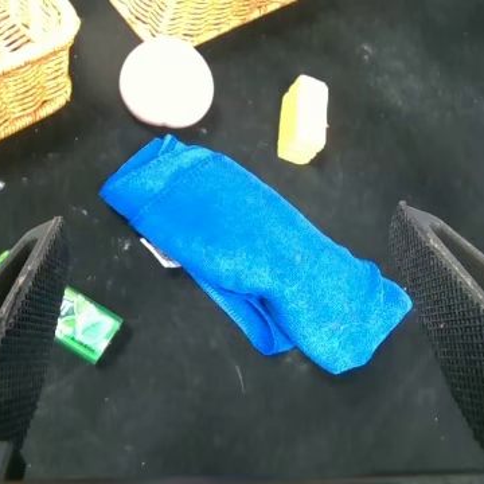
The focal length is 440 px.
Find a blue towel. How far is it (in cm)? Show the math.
Position in the image: (308, 297)
Edges: (133, 157), (371, 352)
Apparent size = sqrt((371 - 133)**2 + (352 - 157)**2) = 308 px
Actual size ~ 19.7 cm
Depth = focal length * actual size / apparent size = 440 * 19.7 / 308 = 28.1 cm
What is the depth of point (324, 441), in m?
0.282
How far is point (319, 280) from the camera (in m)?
0.264
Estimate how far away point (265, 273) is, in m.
0.260
